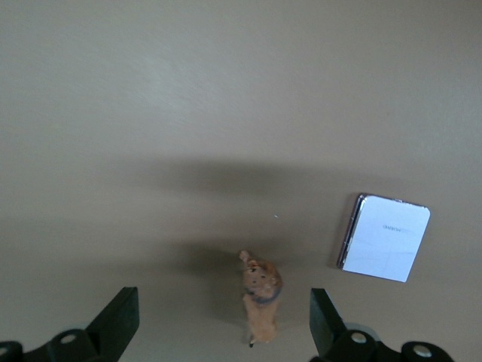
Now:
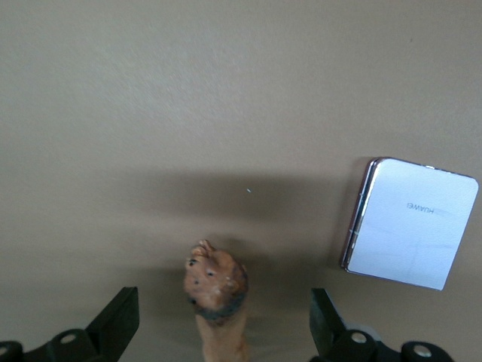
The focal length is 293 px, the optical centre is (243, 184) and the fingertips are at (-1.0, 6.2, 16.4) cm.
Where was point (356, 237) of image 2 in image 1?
[349, 248]
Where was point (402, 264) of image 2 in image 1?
[379, 265]
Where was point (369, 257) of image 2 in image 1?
[357, 261]
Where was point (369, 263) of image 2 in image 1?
[357, 265]
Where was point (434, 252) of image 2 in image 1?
[401, 257]
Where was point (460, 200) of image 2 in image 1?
[418, 223]
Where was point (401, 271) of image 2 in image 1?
[378, 269]
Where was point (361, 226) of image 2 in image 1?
[352, 240]
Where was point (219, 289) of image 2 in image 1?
[270, 286]
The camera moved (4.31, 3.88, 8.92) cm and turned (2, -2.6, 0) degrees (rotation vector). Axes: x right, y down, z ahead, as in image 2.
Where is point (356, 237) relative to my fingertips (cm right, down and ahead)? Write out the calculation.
Same point in image 1: (349, 248)
Lens distortion: small
With the camera's turn undone = (349, 248) rotated by (-2, 2.6, 0) degrees = (365, 260)
Shift in y = 260 - 237 = 23 px
Pixels from centre = 260 - 184 = 76 px
Depth = (focal length · move down - pixels from centre · move ahead) / shift = (293 · 3.88 - 76 · 8.92) / 23 = (1136.84 - 677.92) / 23 = 458.92 / 23 = 20.0 cm
Right of the camera = (x - centre x) · depth / focal length = (356 - 243) · 20.0 / 293 = 7.7 cm
Down from the camera = (y - centre y) · depth / focal length = (237 - 184) · 20.0 / 293 = 3.6 cm
From the fingertips = (right, down, depth) - fingertips = (7.7, 3.6, 20.0) - (-1.0, 6.2, 16.4) = (8.7, -2.6, 3.6) cm
Between the fingers? no
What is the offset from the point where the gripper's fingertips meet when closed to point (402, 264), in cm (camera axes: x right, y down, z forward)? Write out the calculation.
Same point in image 1: (379, 265)
Lens distortion: small
With the camera's turn undone = (379, 265) rotated by (-2, 2.6, 0) degrees = (397, 278)
Shift in y = 278 - 264 = 14 px
Pixels from centre = 278 - 184 = 94 px
Depth = (focal length · move down - pixels from centre · move ahead) / shift = (293 · 3.88 - 94 · 8.92) / 14 = (1136.84 - 838.48) / 14 = 298.36 / 14 = 21.3 cm
Right of the camera ≈ 11.7 cm
Down from the camera ≈ 5.9 cm
From the fingertips = (right, down, depth) - fingertips = (11.7, 5.9, 21.3) - (-1.0, 6.2, 16.4) = (12.7, -0.3, 4.9) cm
Between the fingers? no
